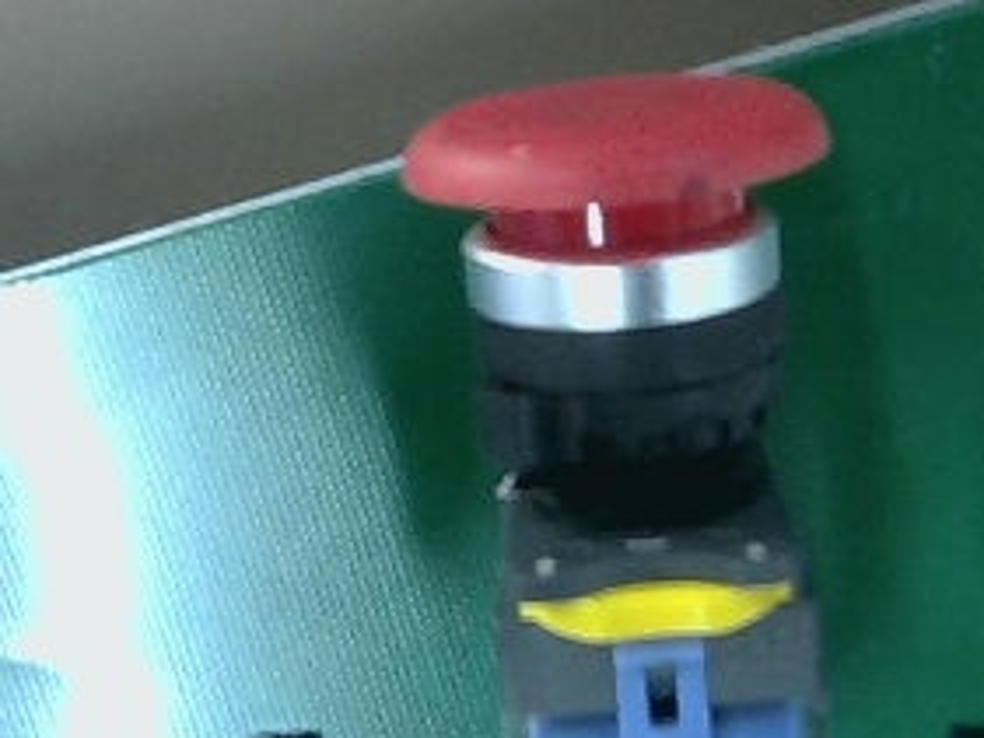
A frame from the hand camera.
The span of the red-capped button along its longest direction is 0.040 meters.
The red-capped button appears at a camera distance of 0.148 meters.
